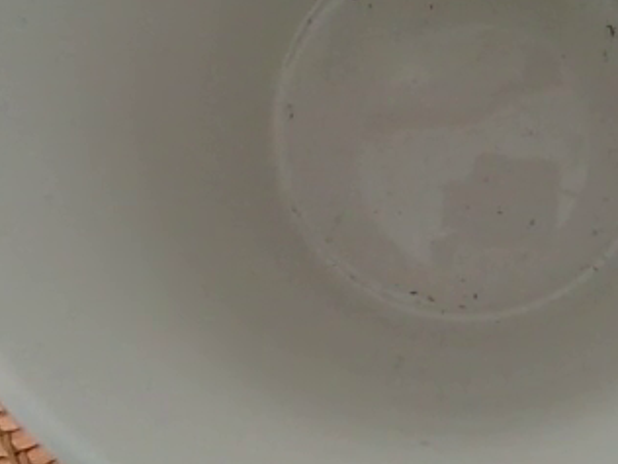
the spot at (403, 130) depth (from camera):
5 in.
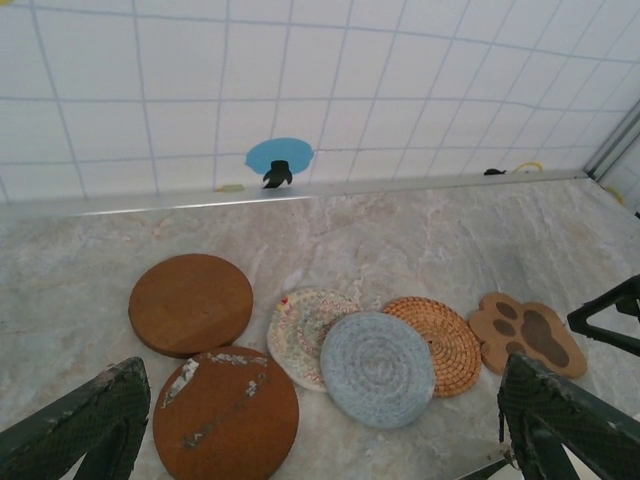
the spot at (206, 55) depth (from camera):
15 in.
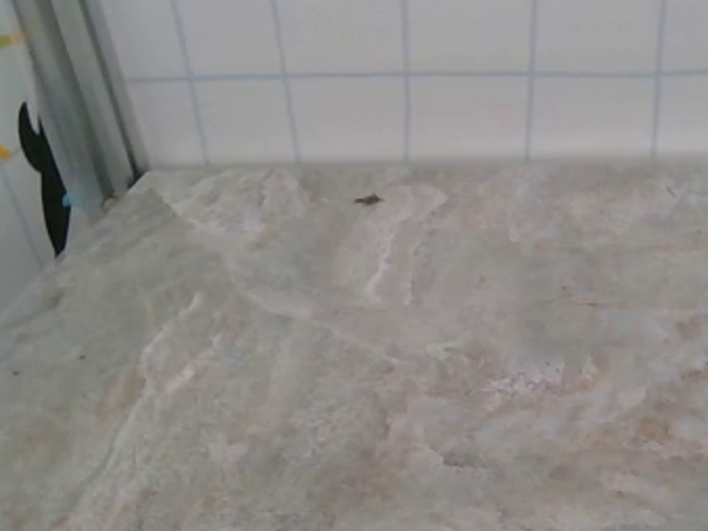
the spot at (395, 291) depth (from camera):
14 in.
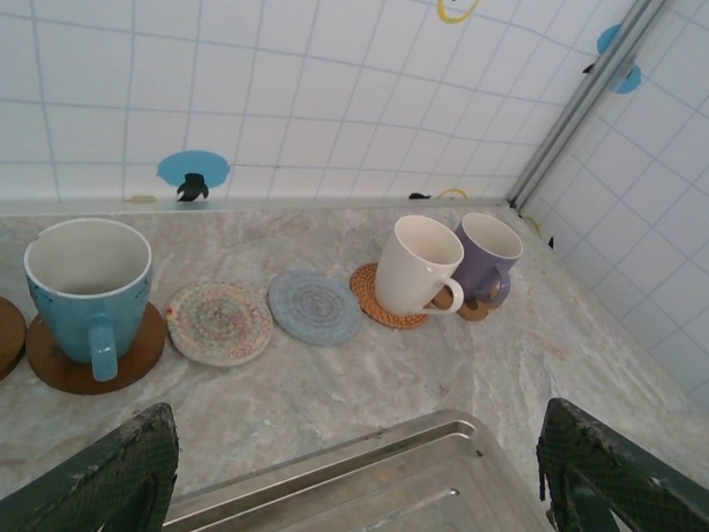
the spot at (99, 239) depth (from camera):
14 in.
